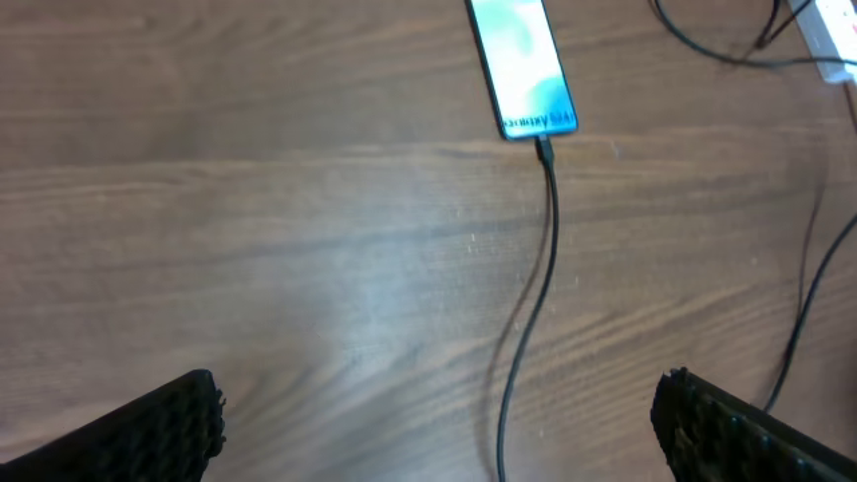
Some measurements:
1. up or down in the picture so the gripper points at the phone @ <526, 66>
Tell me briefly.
The gripper should go up.
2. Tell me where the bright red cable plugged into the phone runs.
The cable plugged into the phone is black, not red, and it runs down to the bottom edge of the picture.
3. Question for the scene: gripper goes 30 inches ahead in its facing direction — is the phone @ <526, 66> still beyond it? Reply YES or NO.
NO
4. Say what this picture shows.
A phone with a lit screen lies on a brown wood-grain surface with a black cable plugged into it, and two dark gripper fingers show at the bottom corners.
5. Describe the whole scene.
A brown wood-grain surface fills the view, with a phone near the top whose screen is lit and which has a black cable running down from it. More black cables and part of a white object are at the upper right. Two dark, textured gripper fingers reach in from the bottom left and bottom right corners.
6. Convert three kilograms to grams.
Three kilograms is 3,000 grams.
